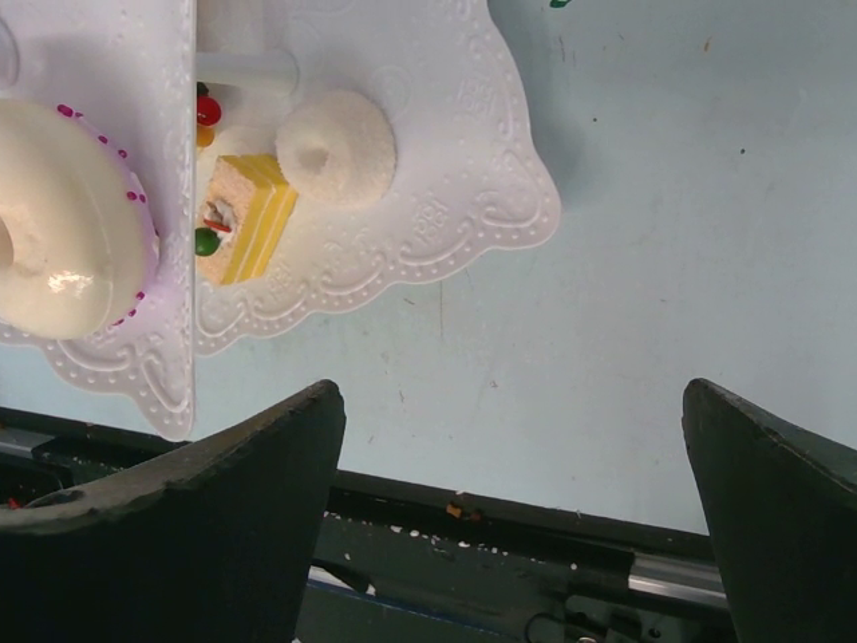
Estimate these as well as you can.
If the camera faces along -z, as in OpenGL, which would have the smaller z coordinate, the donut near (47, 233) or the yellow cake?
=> The yellow cake
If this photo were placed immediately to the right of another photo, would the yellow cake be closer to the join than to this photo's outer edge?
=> Yes
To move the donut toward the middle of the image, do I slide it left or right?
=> Right
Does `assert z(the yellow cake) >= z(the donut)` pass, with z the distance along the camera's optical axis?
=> Yes
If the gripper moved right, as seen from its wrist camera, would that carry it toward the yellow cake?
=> No
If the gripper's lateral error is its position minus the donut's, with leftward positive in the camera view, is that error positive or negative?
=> Negative
